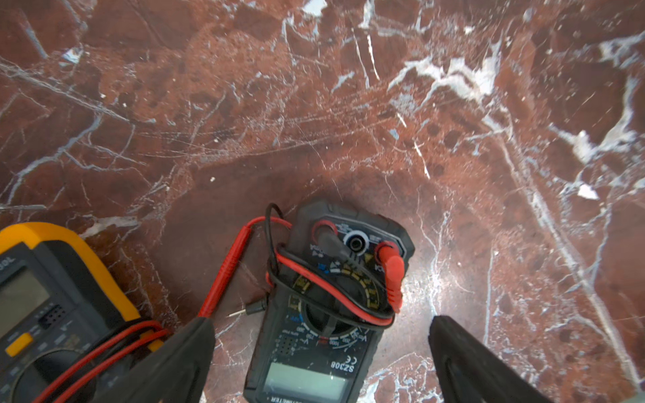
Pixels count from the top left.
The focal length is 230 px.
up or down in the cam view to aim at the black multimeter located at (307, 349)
down
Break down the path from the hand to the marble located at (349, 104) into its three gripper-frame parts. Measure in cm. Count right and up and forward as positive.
2.1, 7.1, 11.6
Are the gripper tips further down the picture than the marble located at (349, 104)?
yes
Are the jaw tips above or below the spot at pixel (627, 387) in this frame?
above
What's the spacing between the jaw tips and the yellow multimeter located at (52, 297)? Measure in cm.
14.2
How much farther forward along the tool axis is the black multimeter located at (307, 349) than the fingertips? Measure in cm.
1.4
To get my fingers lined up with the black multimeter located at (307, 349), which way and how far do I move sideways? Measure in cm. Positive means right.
-0.8
